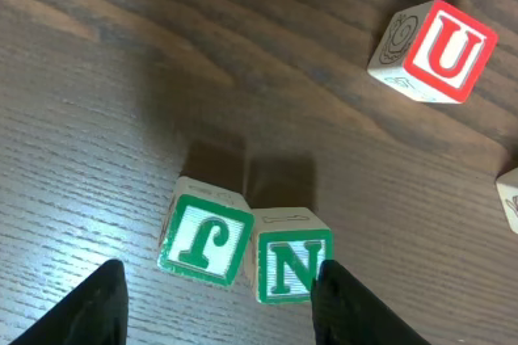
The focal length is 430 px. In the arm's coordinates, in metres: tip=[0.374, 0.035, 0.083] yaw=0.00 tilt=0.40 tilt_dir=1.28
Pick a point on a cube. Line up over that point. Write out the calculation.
Cube: pixel (209, 221)
Where the gripper would land: (193, 214)
Gap right in the image ≈ 0.006 m
Gap up in the image ≈ -0.002 m
Image right, in the arm's axes = (cos(yaw), sin(yaw)) = (cos(0.00), sin(0.00)) = (1.000, 0.000)
Image up, in the arm's axes = (-sin(yaw), cos(yaw)) = (0.000, 1.000)
Move = gap right × image right + gap up × image up = 0.006 × (1.000, 0.000) + (-0.002) × (0.000, 1.000) = (0.006, -0.002) m
Goal = tip + move = (0.374, 0.035) + (0.006, -0.002) = (0.380, 0.033) m
Distance to move = √(0.006² + (-0.002)²) = 0.006 m
Lined up before moving (within 0.02 m)? 0.006 < 0.02, so yes
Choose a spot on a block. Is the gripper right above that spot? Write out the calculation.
Block: pixel (437, 46)
Where the gripper would land: (193, 214)
Gap right in the image ≈ 0.091 m
Gap up in the image ≈ 0.064 m
Image right, in the arm's axes = (cos(yaw), sin(yaw)) = (cos(0.00), sin(0.00)) = (1.000, 0.000)
Image up, in the arm's axes = (-sin(yaw), cos(yaw)) = (0.000, 1.000)
Move = gap right × image right + gap up × image up = 0.091 × (1.000, 0.000) + 0.064 × (0.000, 1.000) = (0.091, 0.064) m
Goal = tip + move = (0.374, 0.035) + (0.091, 0.064) = (0.465, 0.099) m
Distance to move = √(0.091² + 0.064²) = 0.111 m
Lined up (within 0.02 m)? 0.111 ≥ 0.02, so no
